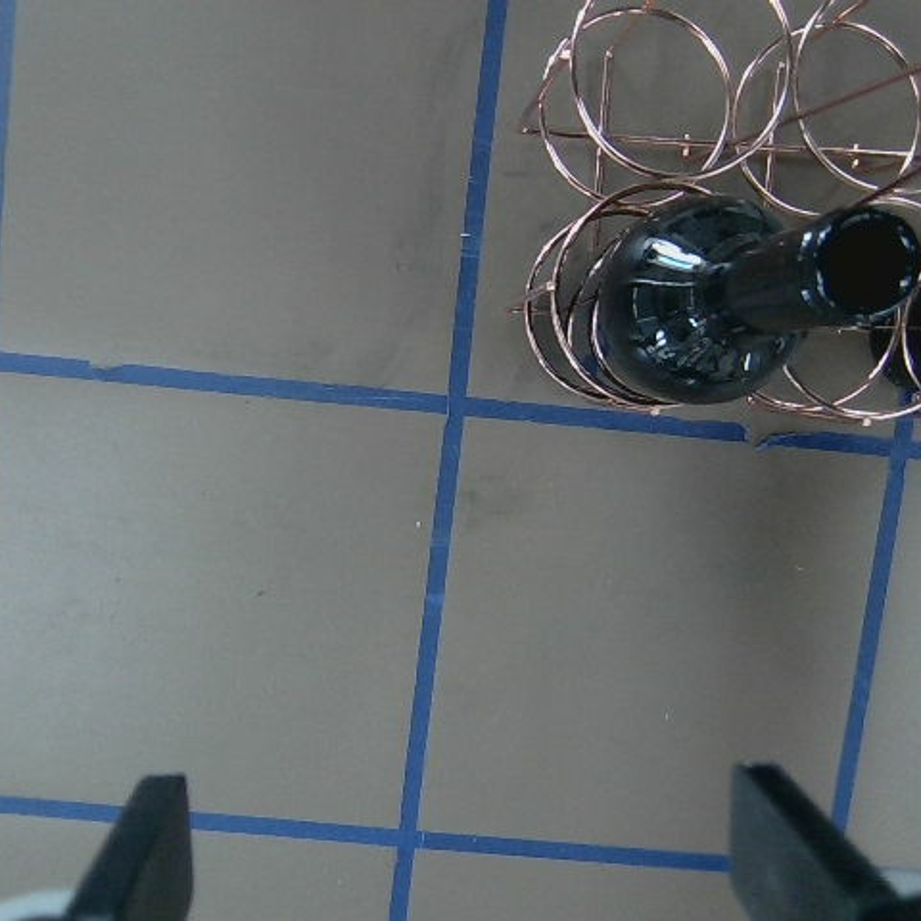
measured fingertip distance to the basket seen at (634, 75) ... 397 mm
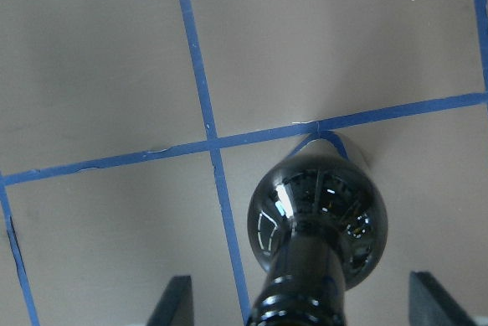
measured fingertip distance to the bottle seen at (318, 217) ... 29 mm
